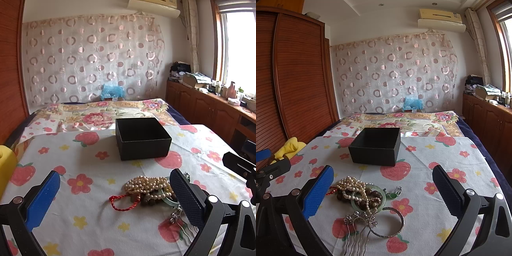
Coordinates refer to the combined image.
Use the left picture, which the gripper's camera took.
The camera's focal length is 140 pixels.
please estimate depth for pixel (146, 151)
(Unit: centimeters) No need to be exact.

approx. 33 cm

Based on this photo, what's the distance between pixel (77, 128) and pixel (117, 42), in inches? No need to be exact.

approx. 64 in

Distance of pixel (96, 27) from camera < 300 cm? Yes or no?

yes

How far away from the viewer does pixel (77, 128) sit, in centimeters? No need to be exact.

approx. 93 cm

